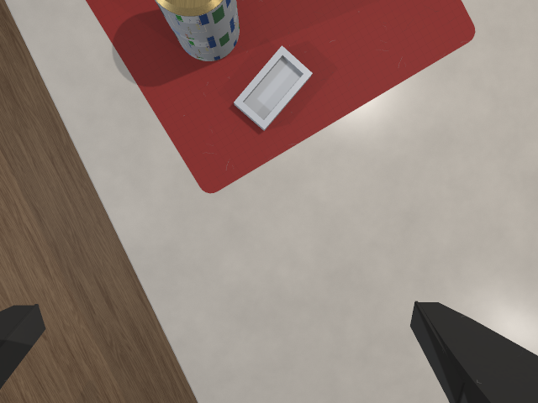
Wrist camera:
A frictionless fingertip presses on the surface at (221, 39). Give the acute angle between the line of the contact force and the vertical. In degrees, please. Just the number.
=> 90
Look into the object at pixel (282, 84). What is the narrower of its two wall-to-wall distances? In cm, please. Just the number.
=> 2.9
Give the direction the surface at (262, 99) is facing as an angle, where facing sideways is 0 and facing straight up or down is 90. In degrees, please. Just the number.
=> 90
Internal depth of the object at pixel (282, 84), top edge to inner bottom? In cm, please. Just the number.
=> 0.8
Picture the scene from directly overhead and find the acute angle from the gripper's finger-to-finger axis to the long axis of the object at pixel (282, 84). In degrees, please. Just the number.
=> 49
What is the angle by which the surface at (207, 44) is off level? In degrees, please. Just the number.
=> 90
